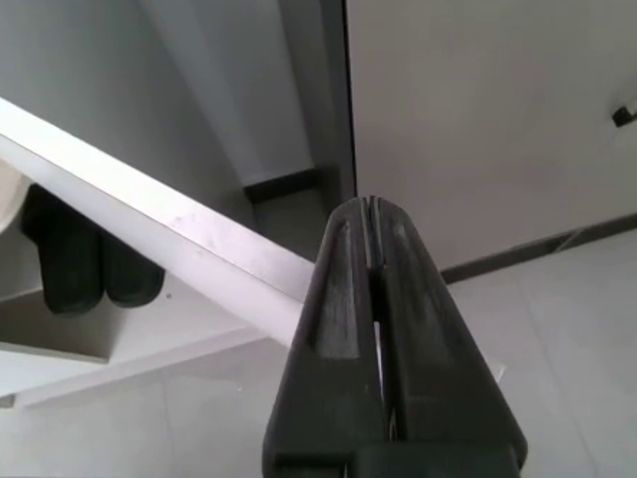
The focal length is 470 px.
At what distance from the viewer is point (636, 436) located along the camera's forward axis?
88.1 cm

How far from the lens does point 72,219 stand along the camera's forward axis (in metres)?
0.620

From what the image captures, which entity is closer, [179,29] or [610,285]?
[179,29]

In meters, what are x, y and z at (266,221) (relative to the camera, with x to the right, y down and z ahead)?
(-0.118, -0.041, 1.057)

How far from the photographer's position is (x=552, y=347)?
3.040ft

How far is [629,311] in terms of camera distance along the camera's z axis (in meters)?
0.936

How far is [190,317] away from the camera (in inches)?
31.98

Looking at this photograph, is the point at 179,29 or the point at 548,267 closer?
the point at 179,29

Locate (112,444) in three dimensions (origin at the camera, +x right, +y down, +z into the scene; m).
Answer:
(-0.415, 0.414, 0.952)

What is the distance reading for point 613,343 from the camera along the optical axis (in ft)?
3.026

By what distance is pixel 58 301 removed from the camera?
60.1 centimetres

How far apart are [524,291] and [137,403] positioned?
829mm

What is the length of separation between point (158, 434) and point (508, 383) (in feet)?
2.319

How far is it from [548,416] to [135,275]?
0.804 metres

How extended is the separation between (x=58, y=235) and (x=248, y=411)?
0.511 metres

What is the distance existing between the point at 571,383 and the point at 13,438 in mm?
1131

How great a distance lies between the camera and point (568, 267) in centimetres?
95.9

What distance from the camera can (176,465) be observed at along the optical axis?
937mm

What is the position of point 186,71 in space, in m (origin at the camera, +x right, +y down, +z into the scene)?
(-0.195, -0.246, 0.691)

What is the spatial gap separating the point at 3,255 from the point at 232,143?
0.403 m
